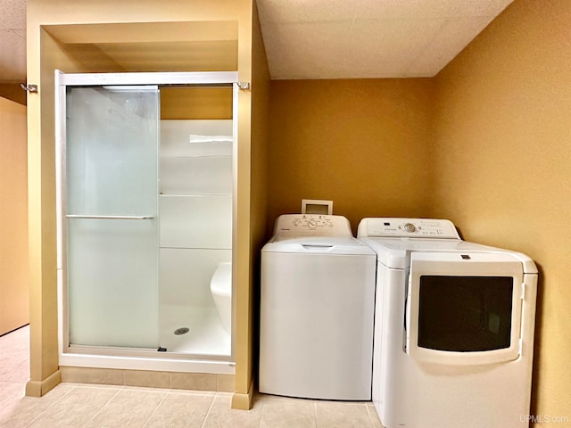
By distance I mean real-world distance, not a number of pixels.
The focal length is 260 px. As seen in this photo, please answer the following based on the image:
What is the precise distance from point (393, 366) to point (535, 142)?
1.23m

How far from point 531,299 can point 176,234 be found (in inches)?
90.8

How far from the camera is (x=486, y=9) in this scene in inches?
54.7

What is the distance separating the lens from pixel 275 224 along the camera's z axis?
79.8 inches

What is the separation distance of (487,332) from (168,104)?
258 cm

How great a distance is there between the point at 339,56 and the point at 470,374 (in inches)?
80.4

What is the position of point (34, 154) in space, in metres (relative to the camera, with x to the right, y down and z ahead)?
(-1.36, -0.32, 1.41)

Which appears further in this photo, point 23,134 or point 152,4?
point 23,134

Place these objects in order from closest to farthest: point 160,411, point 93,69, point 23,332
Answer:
point 160,411
point 93,69
point 23,332

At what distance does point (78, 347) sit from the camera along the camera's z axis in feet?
5.04

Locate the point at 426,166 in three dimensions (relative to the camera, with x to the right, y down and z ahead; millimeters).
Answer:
(1186, -400, 2176)

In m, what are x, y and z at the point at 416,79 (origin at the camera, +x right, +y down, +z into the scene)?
(1.08, -1.11, 2.15)

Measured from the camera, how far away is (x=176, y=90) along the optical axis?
2.08 meters

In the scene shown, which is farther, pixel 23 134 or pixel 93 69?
pixel 23 134

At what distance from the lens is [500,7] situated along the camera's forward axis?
1376 millimetres

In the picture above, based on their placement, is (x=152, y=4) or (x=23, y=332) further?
(x=23, y=332)

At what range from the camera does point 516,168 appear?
1315 mm

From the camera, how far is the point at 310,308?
4.54 feet

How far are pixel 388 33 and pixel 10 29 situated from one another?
2.38m

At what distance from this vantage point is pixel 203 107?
7.01ft

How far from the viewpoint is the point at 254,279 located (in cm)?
150

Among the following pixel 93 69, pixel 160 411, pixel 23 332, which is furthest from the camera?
pixel 23 332

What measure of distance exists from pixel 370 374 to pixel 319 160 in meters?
1.57
